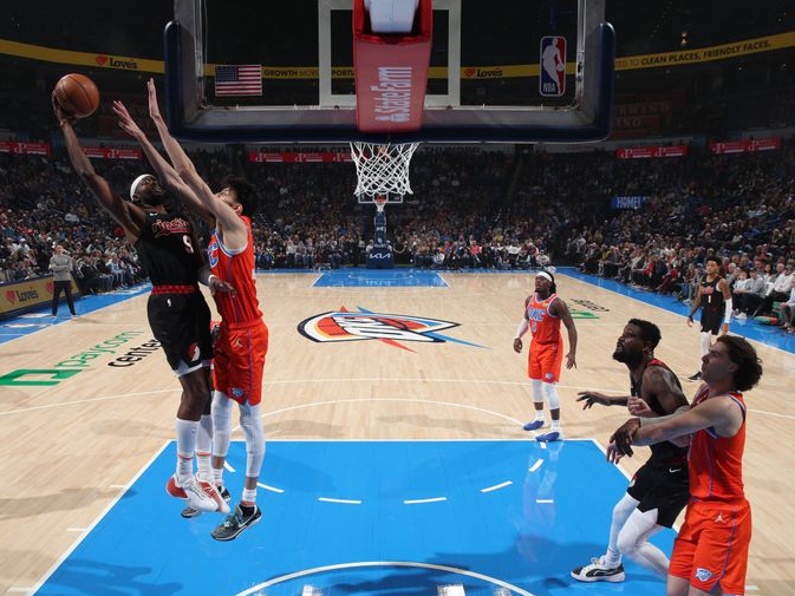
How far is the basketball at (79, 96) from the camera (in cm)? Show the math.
Edge pixels: (52, 96), (100, 96)
Real size ≈ 27.6 cm
Size in the image = 100 - 52 = 48 px
Focal length ≈ 650 px
Distance = focal length * real size / size in the image = 650 * 27.6 / 48 = 373.8 cm
